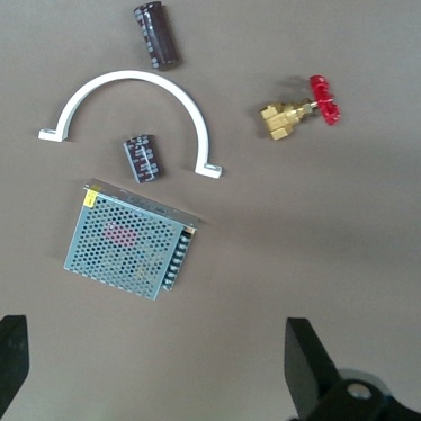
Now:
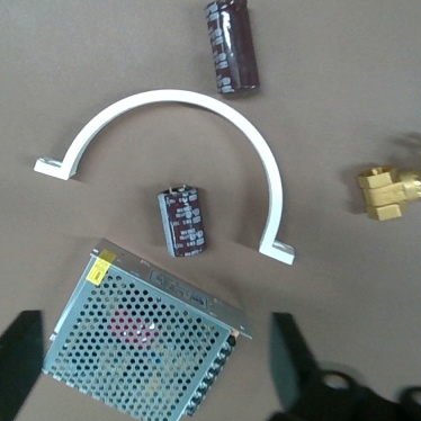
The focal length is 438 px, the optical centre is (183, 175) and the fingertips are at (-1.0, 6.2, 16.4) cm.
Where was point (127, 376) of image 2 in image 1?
[124, 269]
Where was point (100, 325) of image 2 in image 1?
[98, 234]
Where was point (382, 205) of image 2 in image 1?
[274, 129]
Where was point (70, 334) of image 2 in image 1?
[79, 242]
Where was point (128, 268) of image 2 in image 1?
[110, 194]
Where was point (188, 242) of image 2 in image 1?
[146, 172]
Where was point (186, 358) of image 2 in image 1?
[160, 252]
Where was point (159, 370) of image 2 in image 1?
[144, 262]
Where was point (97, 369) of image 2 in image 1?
[103, 266]
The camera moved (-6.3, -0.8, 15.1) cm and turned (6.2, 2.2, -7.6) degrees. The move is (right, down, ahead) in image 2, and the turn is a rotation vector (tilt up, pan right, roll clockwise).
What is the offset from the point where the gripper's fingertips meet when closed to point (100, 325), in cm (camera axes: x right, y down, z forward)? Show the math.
Same point in image 1: (98, 234)
Lens distortion: small
With the camera's turn undone = (98, 234) rotated by (-6.2, -2.2, 7.6) degrees = (68, 270)
Shift in y = 270 − 325 = -55 px
Pixels from centre = 270 − 175 = 95 px
Depth = (focal length × move down − pixels from centre × move ahead) / shift = (438 × (-0.8) − 95 × 15.1) / (-55) = (-350.4 − 1434.5) / (-55) = -1784.9 / (-55) = 32.5 cm
Right of the camera = (x − centre x) × depth / focal length = (100 − 183) × 32.5 / 438 = -6.2 cm
Down from the camera = (y − centre y) × depth / focal length = (325 − 175) × 32.5 / 438 = 11.1 cm
Offset = (right, down, depth) − fingertips = (-6.2, 11.1, 32.5) − (-1.0, 6.2, 16.4) = (-5.2, 4.9, 16.1) cm
If I closed now, would that point be between the fingertips? no
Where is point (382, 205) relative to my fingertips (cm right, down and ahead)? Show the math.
Same point in image 1: (274, 129)
Lens distortion: small
With the camera's turn undone = (274, 129) rotated by (-6.2, -2.2, 7.6) degrees = (258, 188)
Shift in x = 258 − 382 = -124 px
Pixels from centre = 258 − 183 = 75 px
Depth = (focal length × move right − pixels from centre × move ahead) / shift = (438 × (-6.3) − 75 × 15.1) / (-124) = (-2759.4 − 1132.5) / (-124) = -3891.9 / (-124) = 31.4 cm
Right of the camera = (x − centre x) × depth / focal length = (382 − 183) × 31.4 / 438 = 14.3 cm
Down from the camera = (y − centre y) × depth / focal length = (205 − 175) × 31.4 / 438 = 2.2 cm
Offset = (right, down, depth) − fingertips = (14.3, 2.2, 31.4) − (-1.0, 6.2, 16.4) = (15.3, -4.0, 15.0) cm
If I closed now, would that point be between the fingertips? no
